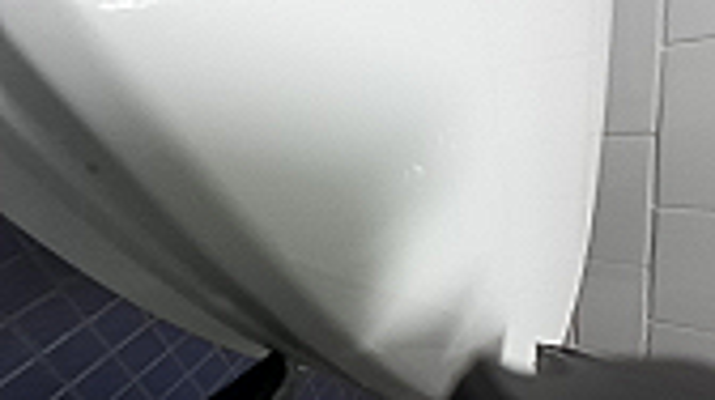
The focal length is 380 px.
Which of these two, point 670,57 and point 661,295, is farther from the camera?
point 661,295

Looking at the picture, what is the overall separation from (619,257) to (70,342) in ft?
2.033

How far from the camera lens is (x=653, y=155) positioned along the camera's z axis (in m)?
0.346

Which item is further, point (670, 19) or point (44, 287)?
point (44, 287)

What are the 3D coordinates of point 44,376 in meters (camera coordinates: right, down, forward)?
(-0.341, 0.186, 0.418)

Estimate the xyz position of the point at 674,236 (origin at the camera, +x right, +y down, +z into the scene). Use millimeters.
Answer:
(310, 26, 362)

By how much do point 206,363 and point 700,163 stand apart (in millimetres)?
638

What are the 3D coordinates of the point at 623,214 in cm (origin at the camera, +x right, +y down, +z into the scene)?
(27.4, 0.5, 38.2)

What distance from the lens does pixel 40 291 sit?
0.412 meters

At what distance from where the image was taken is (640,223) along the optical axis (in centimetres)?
37.6

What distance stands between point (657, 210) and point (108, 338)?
624 mm

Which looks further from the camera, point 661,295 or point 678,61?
point 661,295

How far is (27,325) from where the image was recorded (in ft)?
1.332

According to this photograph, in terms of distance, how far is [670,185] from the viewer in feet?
1.137

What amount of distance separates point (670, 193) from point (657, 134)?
0.192 ft

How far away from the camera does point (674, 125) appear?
326 mm

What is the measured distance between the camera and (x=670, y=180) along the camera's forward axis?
345 mm

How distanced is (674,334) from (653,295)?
0.053m

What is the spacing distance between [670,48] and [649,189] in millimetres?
125

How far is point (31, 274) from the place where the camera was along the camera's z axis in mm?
405

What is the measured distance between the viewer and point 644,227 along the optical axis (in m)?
0.375
